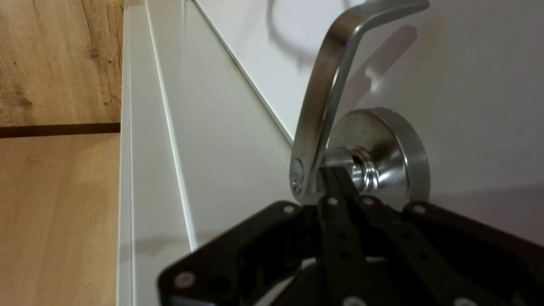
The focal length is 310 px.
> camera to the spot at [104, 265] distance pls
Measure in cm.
66 cm
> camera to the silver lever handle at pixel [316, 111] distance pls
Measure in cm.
17 cm
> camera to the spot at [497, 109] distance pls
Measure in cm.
14 cm
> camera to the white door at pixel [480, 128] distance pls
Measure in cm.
15 cm
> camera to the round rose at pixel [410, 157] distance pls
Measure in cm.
18 cm
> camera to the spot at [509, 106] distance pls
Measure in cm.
14 cm
